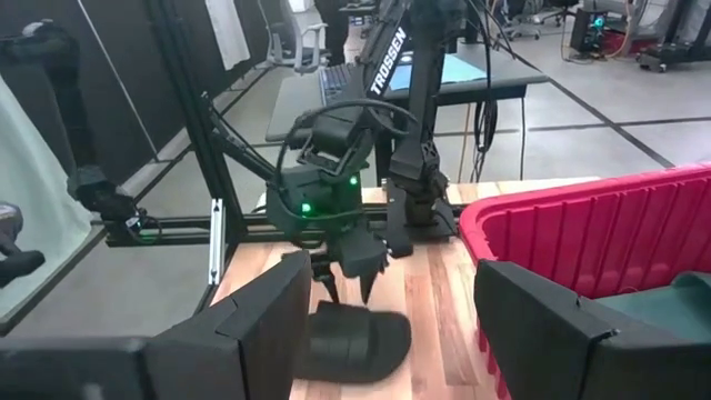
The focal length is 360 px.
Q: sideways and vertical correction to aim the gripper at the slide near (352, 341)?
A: 1.6 centimeters to the left and 28.2 centimeters down
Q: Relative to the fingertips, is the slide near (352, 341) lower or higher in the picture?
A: lower
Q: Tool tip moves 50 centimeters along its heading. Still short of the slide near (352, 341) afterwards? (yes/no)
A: no
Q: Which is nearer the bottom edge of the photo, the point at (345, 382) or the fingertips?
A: the point at (345, 382)
